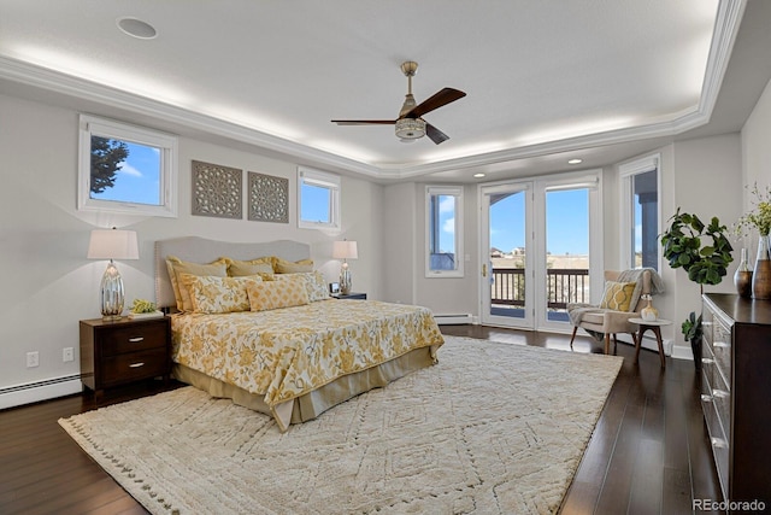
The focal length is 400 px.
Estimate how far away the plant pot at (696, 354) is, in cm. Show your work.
Edges: (697, 337), (697, 371)
Real size ≈ 33.9 cm
Size in pixels = 371 - 337 = 34 px
Distance = focal length · real size / size in pixels = 400 · 33.9 / 34 = 398.8 cm
